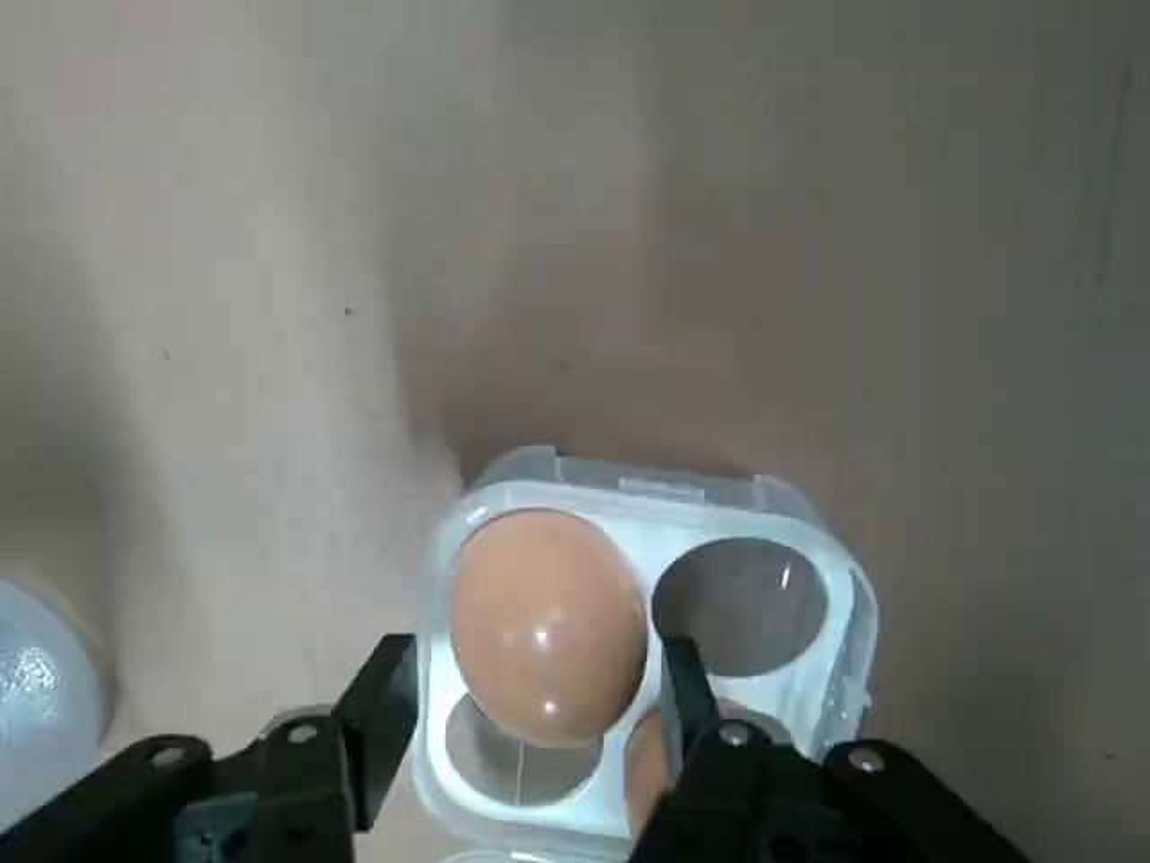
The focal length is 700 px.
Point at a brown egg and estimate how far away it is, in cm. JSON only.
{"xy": [548, 619], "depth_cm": 13.9}
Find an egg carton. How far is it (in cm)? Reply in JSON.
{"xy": [656, 513], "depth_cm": 15.6}
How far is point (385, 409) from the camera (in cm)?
18.6
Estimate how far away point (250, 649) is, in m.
0.21
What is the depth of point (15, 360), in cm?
19.0
